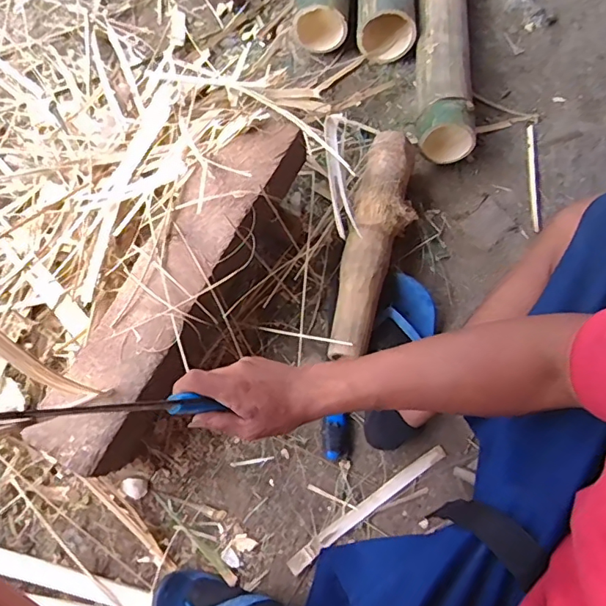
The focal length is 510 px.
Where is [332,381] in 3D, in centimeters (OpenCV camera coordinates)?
(2.9, 7.6, 49.0)

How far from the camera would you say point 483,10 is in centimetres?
121.5

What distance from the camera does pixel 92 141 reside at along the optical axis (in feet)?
2.869

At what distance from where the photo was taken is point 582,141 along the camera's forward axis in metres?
1.056

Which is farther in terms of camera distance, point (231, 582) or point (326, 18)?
point (326, 18)

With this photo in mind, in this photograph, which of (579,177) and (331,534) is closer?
(331,534)

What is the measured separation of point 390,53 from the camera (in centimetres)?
110.6

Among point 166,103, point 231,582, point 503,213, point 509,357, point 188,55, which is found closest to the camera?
point 509,357

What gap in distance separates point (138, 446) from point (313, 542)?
29.5cm

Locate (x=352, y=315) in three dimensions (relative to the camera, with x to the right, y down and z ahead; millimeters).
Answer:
(78, 20, 801)

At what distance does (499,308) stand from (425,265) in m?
0.348

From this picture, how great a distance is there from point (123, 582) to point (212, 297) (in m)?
0.419

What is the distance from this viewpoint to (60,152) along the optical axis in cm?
87.2

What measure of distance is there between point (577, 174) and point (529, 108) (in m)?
0.210

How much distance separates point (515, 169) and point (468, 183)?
11.1 cm

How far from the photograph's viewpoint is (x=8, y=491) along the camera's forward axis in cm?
74.9

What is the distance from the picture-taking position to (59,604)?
27.15 inches

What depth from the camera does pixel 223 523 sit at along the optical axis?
2.475 ft

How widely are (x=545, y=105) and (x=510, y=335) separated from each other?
0.910 meters

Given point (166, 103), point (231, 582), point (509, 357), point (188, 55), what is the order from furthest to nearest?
point (188, 55)
point (166, 103)
point (231, 582)
point (509, 357)

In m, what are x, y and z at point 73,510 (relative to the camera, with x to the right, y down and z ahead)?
(-0.336, 0.305, 0.742)

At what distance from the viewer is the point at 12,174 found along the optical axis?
2.877 feet
